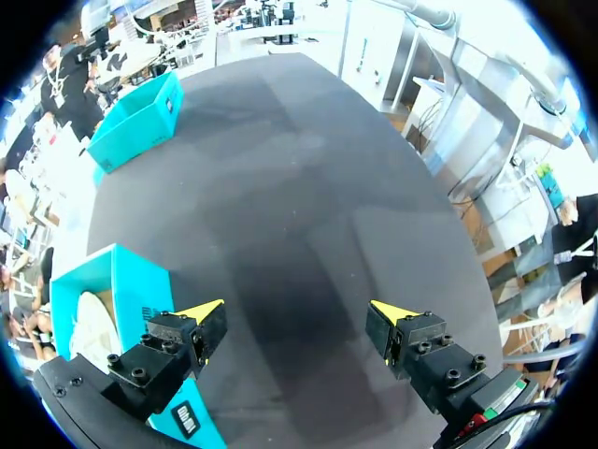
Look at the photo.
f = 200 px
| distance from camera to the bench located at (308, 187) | 0.38 metres |
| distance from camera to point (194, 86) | 0.63 metres |
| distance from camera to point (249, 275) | 0.31 metres |
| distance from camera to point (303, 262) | 0.32 metres |
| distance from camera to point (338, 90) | 0.58 metres |
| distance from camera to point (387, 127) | 0.48 metres |
